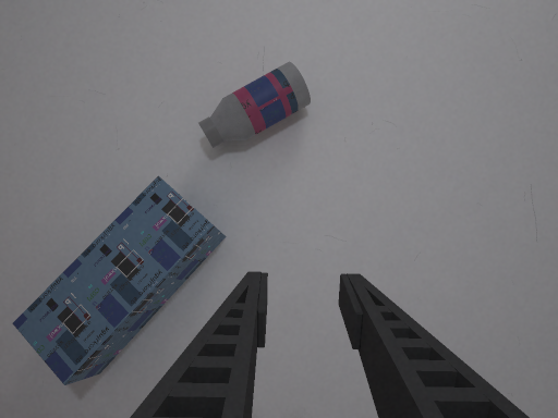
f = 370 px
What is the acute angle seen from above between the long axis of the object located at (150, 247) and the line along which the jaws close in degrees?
49 deg
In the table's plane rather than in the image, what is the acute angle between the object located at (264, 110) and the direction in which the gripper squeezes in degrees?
31 deg
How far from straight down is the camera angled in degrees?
15 deg
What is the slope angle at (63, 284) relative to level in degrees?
0 deg
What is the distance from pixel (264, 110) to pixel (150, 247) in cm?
17.0 centimeters
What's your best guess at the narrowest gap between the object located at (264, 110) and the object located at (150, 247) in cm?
5.8 centimeters
